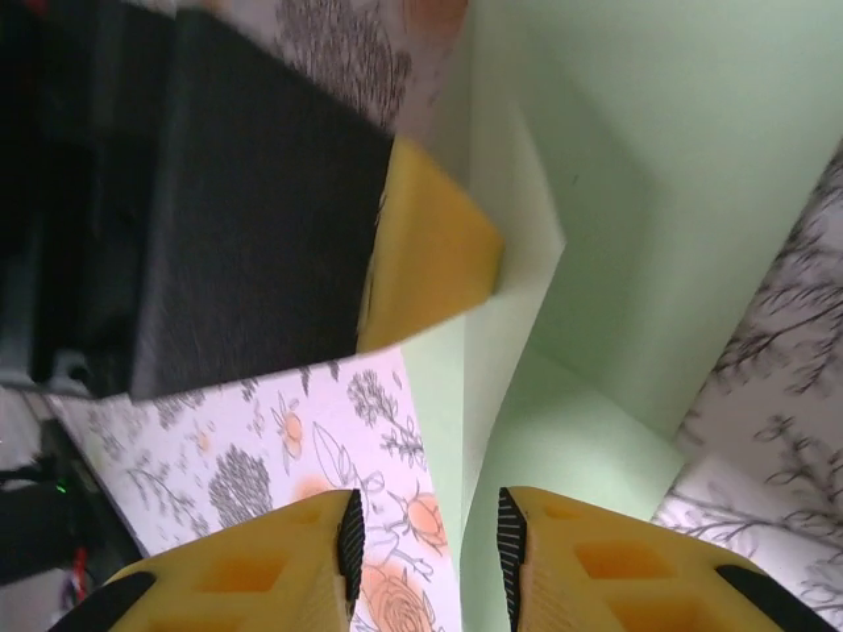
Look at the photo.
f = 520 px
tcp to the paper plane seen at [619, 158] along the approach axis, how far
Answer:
0.050 meters in the pointing direction.
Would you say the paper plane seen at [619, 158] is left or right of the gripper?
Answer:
The paper plane seen at [619, 158]? right.
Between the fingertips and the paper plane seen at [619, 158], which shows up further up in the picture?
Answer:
In the picture, the paper plane seen at [619, 158] appears further up.
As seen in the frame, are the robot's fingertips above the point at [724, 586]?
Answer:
Yes.
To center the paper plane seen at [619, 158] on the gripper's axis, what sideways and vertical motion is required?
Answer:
Move the gripper 0.043 meters to the right and 0.055 meters up.
